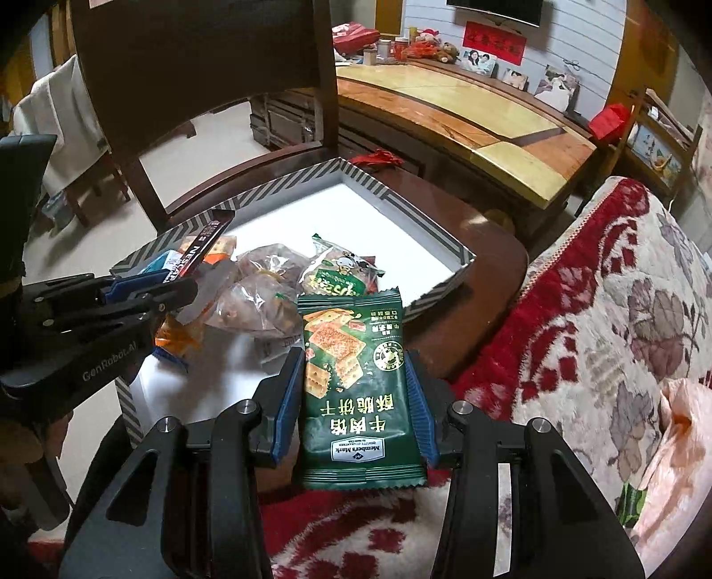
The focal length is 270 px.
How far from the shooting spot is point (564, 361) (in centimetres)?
21.5

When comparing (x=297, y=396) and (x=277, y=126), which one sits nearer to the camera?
(x=297, y=396)

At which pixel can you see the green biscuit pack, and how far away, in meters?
[356, 383], 0.108 meters

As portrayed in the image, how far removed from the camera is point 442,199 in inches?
13.23

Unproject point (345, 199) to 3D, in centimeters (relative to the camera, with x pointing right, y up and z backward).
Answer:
(-0.9, 11.5, -33.0)

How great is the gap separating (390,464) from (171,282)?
6.29 inches

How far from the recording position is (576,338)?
0.757 feet

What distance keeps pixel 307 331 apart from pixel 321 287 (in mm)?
67

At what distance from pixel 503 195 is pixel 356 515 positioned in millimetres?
520

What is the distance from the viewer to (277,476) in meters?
0.158

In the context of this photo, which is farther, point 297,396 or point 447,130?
point 447,130

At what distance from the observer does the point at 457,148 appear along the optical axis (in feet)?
1.426

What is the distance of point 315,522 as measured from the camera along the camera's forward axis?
15.3 cm

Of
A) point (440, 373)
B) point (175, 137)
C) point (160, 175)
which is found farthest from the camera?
point (175, 137)

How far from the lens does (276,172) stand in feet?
1.264

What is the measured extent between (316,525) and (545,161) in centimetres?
69.8

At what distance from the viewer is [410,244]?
0.286 m

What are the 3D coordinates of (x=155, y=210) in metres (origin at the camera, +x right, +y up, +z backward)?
(-0.277, 0.113, -0.300)
